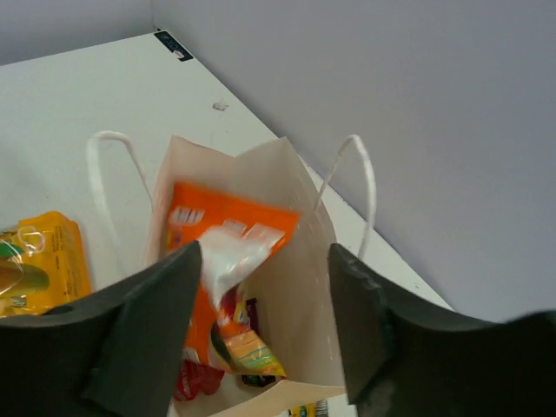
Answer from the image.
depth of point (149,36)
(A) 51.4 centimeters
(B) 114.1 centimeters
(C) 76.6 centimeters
C
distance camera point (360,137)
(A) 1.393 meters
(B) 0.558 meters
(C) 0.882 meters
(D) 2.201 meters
B
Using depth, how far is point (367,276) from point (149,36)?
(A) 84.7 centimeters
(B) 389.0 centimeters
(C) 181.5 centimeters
A
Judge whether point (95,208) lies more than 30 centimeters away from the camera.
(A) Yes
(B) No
A
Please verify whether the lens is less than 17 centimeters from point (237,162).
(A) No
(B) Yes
A
